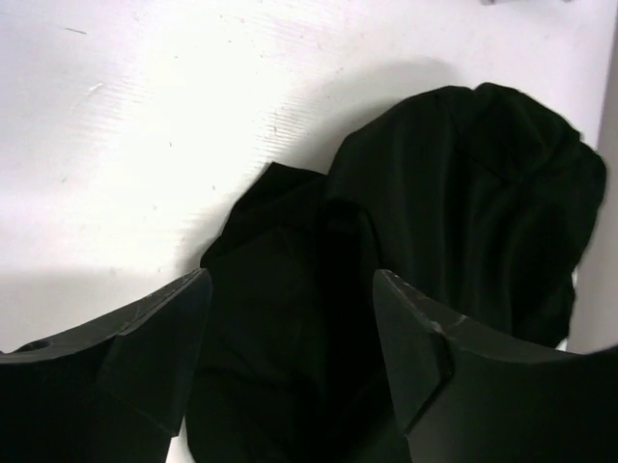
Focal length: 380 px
**Question:** Say the depth of the trousers seen at <463, 194>. Give it in millimetres.
**Answer:** 282 mm

**Question:** Pixel <417, 305> closer than pixel <485, 101>?
**Answer:** Yes

**Question:** Which is nearer to the camera, would you say: pixel <527, 443> or pixel <231, 210>?
**Answer:** Pixel <527, 443>

**Question:** What's the depth of pixel <184, 195> in this frame, in millimetres?
**Answer:** 263 mm

**Question:** At what distance from the camera does pixel <214, 237> appear, in millimetres?
**Answer:** 277 mm

